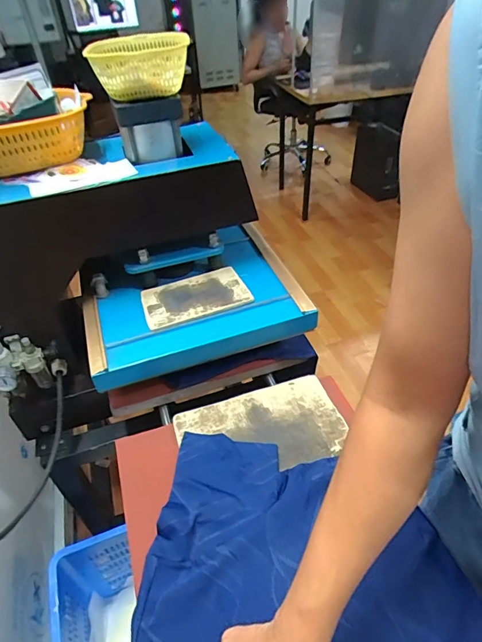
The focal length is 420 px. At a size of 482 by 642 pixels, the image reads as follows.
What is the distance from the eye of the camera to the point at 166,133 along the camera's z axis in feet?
2.361

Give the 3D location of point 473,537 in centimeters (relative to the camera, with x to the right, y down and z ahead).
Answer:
(27.5, 25.7, 49.7)

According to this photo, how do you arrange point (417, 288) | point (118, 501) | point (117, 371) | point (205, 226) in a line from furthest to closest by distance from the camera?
point (118, 501)
point (205, 226)
point (117, 371)
point (417, 288)

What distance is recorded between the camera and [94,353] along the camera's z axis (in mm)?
718

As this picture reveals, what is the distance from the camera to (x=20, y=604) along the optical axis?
92.2 centimetres

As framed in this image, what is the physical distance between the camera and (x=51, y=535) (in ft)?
3.970

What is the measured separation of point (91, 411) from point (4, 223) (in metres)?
0.445

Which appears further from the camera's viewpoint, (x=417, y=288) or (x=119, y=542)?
(x=119, y=542)

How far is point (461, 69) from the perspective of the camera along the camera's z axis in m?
0.220

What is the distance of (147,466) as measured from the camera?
0.679 metres

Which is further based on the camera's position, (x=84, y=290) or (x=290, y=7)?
(x=290, y=7)

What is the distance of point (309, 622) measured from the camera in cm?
38.6

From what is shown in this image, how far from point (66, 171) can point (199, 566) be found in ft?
2.130

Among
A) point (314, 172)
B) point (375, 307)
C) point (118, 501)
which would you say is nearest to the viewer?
point (118, 501)

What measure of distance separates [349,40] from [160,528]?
2.222 meters

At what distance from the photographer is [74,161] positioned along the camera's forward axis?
732 millimetres

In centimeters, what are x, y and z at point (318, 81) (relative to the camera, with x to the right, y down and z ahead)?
(37.0, -114.9, 201.3)

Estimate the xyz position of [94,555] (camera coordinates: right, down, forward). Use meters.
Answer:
(-0.364, 0.585, 1.047)

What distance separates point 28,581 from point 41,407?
44.3 centimetres

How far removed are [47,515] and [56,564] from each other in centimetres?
27.7

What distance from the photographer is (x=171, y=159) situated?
0.766 metres

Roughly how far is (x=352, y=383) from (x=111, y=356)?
1264 mm

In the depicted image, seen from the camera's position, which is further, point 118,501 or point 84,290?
point 118,501
